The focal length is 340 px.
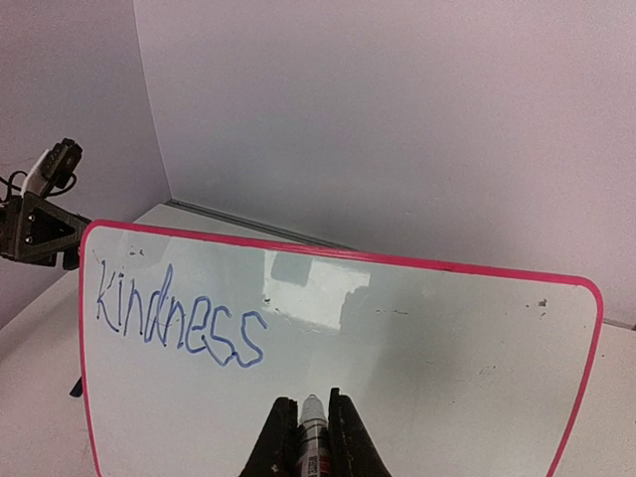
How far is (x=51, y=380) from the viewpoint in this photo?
0.403 m

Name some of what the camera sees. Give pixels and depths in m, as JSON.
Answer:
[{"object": "blue word", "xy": [179, 322], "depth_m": 0.246}, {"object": "marker", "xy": [313, 439], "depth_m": 0.075}, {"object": "whiteboard", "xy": [468, 338], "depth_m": 0.207}]

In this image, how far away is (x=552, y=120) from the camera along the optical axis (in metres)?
0.373

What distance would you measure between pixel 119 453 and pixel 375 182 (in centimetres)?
54.3

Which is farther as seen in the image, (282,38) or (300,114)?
(300,114)

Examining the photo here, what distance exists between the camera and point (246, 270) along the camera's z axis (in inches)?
9.23

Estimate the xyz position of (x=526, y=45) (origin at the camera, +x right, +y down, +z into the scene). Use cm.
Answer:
(28.1, -25.3, 33.5)

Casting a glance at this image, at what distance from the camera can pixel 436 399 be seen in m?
0.210

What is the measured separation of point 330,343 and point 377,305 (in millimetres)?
41

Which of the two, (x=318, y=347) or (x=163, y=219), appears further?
(x=163, y=219)

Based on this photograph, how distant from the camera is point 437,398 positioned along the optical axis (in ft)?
0.690

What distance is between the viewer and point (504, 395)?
201 millimetres

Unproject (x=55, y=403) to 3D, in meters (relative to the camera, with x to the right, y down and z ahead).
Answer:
(-0.381, 0.245, 0.372)

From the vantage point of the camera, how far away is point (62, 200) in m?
0.598

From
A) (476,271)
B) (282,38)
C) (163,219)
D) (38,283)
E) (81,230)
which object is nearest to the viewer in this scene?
(476,271)

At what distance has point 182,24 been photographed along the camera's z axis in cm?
57.2

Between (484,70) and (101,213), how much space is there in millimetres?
809

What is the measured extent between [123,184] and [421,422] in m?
0.794
